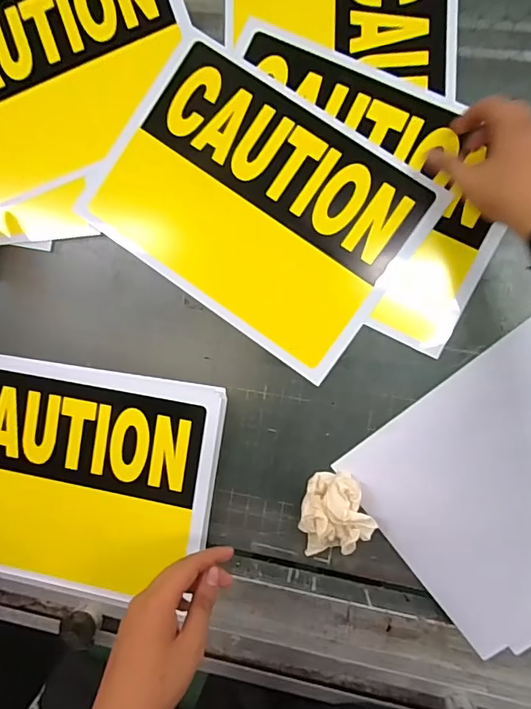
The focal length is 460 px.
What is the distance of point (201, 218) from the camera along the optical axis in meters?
0.529

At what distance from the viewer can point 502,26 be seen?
0.491 meters

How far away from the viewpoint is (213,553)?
0.426 metres

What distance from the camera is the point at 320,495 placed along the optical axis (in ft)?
1.645

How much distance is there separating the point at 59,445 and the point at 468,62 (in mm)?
624

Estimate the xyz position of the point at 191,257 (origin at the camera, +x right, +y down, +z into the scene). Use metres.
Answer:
(-0.086, -0.111, 0.531)

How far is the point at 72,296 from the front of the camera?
0.555 metres

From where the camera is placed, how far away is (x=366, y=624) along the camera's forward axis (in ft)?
1.703

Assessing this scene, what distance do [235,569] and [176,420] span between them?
19.8 centimetres

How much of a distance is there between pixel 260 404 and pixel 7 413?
30.4 cm

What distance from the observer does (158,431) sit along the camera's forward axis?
0.524 metres

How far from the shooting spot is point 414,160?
0.499 metres

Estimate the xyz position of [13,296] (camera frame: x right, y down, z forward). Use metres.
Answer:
(-0.314, -0.072, 0.573)

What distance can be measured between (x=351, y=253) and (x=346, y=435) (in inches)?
7.94

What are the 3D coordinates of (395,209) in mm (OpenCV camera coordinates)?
(142, -158, 501)

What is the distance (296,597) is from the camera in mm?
523

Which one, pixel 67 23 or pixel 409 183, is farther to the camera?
pixel 67 23

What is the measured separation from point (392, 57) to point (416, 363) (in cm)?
33.7

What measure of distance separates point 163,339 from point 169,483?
0.165 meters
